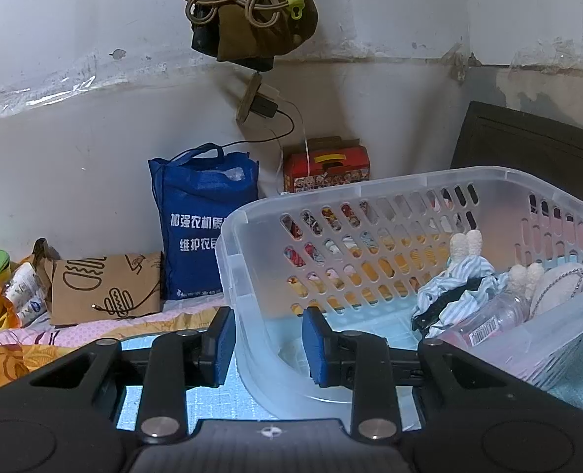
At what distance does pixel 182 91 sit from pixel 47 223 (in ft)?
1.650

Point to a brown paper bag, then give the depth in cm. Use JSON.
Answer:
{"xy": [106, 283], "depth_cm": 87.5}

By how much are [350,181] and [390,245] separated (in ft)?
2.696

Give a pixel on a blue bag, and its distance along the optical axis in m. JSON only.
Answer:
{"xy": [199, 225], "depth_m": 0.854}

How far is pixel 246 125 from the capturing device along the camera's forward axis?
0.955 metres

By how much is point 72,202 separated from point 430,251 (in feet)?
2.855

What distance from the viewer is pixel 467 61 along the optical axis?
1174mm

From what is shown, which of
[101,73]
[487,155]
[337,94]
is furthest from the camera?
[487,155]

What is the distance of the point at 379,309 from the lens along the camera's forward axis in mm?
326

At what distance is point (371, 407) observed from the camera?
0.224 feet

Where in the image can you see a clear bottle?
(494, 318)

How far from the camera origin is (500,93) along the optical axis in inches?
43.34

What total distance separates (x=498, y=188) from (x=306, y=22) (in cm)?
57.9

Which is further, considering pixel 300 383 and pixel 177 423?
pixel 300 383

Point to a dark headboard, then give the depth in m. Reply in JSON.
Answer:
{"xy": [563, 151], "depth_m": 0.871}

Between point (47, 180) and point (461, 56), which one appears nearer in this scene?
point (47, 180)

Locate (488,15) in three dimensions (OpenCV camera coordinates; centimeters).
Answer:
(73.1, -79.6, 102.2)

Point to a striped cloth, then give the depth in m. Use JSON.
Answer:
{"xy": [455, 283], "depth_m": 0.288}

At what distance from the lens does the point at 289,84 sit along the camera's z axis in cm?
96.3

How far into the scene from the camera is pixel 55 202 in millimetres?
816

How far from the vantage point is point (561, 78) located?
2.782 ft

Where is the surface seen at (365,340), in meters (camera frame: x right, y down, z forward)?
(0.021, 0.029, 0.099)

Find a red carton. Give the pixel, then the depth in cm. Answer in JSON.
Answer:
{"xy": [327, 166], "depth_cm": 106.4}
